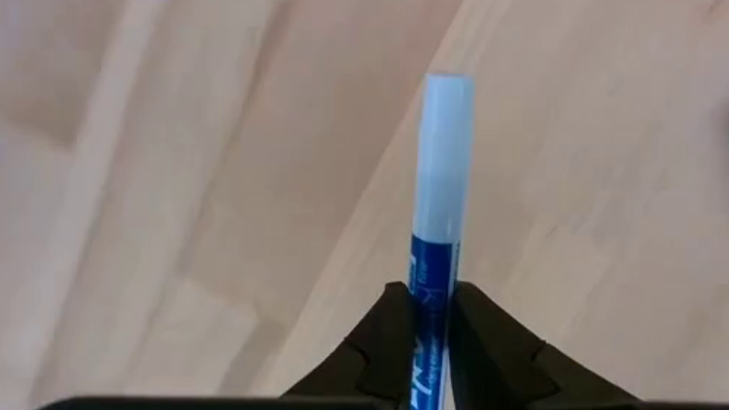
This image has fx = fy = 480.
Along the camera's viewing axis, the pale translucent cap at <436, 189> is 8.6 cm out.
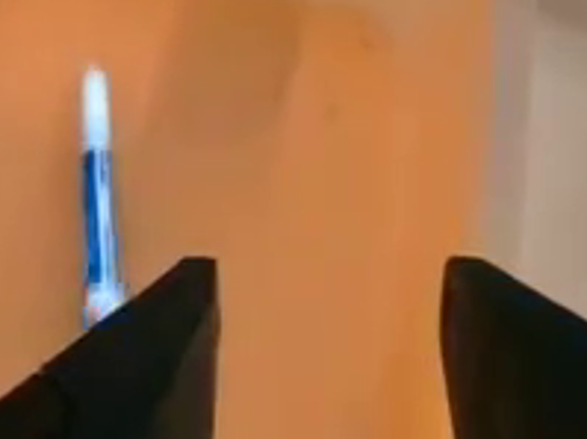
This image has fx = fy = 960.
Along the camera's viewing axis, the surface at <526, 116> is 37.6 cm out.
